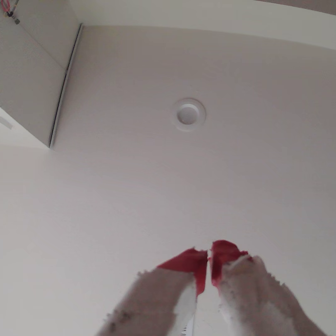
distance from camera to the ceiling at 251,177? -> Approximately 962 mm.
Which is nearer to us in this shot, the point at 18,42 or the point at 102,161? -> The point at 18,42.
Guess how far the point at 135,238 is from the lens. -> Approximately 959 mm.
